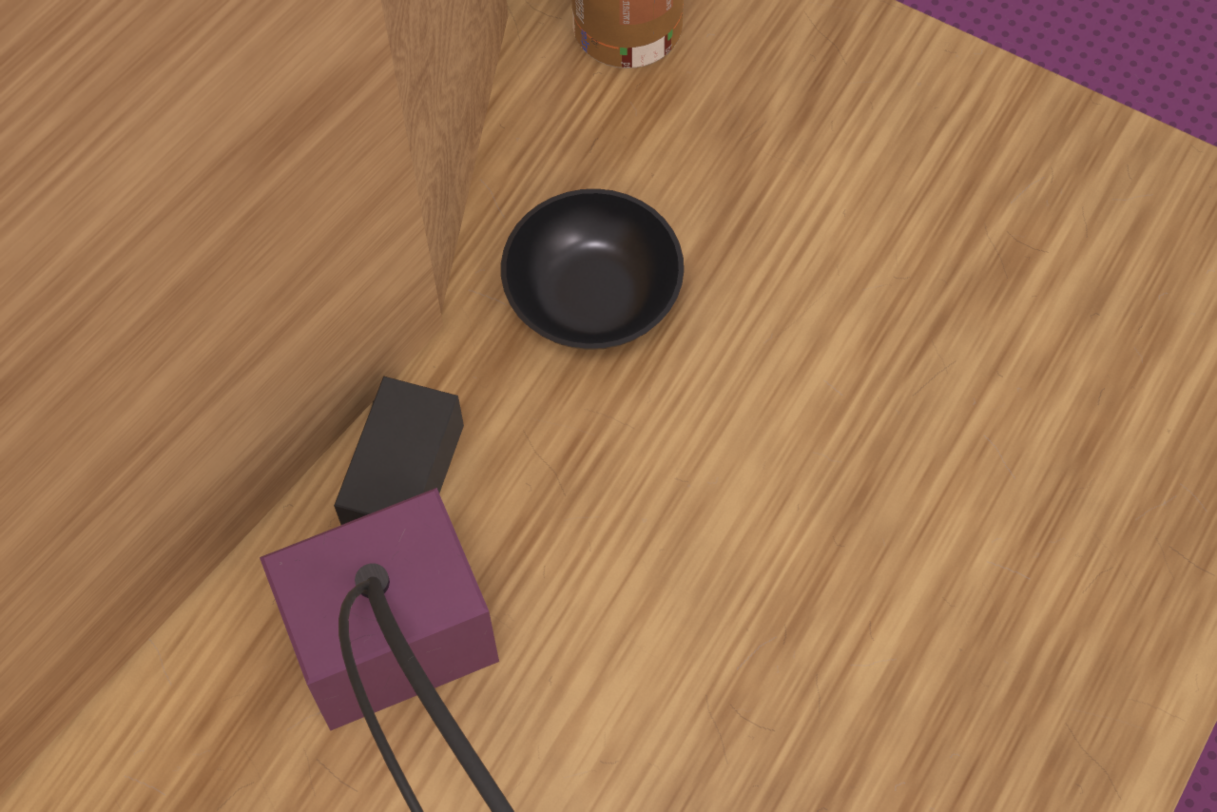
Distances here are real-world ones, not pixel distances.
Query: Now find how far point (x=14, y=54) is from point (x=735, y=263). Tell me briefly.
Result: Best guess: 53.2 centimetres.
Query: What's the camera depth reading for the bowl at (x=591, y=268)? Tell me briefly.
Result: Maybe 110.0 centimetres.
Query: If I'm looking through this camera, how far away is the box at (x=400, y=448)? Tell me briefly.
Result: It's roughly 101.5 centimetres from the lens.
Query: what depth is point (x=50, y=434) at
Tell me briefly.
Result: About 81.0 centimetres.
